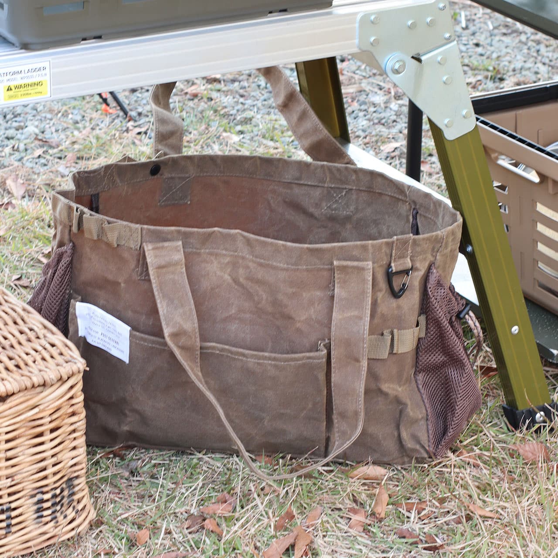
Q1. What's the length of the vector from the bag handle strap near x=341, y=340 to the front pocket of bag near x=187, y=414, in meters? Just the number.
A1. 0.194

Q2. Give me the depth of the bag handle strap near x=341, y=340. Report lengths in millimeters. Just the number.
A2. 1216

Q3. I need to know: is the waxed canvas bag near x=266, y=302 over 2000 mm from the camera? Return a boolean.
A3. false

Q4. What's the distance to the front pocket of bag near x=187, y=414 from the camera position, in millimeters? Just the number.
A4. 1279

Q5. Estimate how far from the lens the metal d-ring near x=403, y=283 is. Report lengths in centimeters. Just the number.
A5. 122.5

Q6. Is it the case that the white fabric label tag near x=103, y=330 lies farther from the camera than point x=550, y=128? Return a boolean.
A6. false

